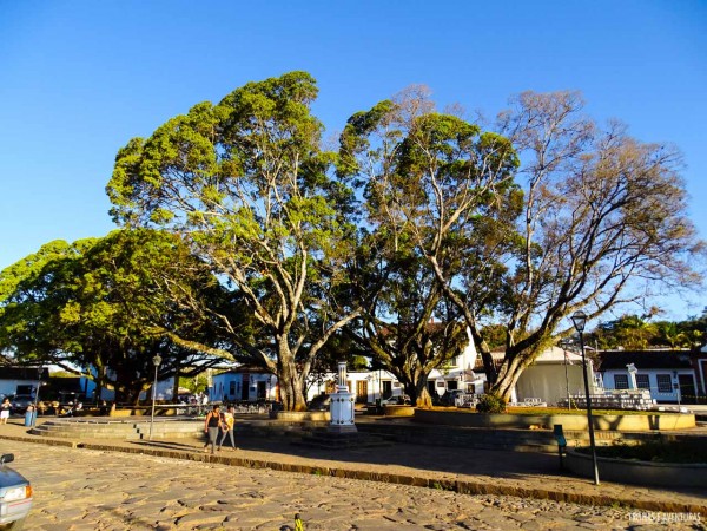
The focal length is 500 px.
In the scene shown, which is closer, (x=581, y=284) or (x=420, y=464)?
(x=420, y=464)

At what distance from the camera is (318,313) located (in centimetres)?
2723

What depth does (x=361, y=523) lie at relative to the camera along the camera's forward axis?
6.91 metres

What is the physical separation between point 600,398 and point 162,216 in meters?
19.2

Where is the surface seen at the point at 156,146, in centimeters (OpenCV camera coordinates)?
(-804, -483, 2036)

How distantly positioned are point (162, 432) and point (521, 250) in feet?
58.6

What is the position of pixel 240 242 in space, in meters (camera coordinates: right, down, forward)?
(-4.97, -1.01, 22.06)

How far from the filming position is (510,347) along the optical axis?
18.8 metres

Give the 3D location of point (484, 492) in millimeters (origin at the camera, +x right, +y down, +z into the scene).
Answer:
(2408, 4157, 9156)

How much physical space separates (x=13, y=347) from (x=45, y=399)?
19.5m

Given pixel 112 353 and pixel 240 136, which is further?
pixel 112 353

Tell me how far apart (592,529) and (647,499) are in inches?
72.0

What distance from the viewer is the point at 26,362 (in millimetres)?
34188

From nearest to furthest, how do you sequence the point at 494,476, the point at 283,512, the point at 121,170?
1. the point at 283,512
2. the point at 494,476
3. the point at 121,170

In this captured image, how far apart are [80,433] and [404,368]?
15595 mm

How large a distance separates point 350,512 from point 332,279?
16.3m

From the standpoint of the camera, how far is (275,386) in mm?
48906

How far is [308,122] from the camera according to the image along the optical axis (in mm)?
22531

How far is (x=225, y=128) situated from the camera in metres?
22.4

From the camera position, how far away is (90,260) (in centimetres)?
2820

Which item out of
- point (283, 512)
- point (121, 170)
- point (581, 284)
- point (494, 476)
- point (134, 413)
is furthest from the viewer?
point (134, 413)

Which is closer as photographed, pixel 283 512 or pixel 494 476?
pixel 283 512

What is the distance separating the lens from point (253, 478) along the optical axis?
35.8ft
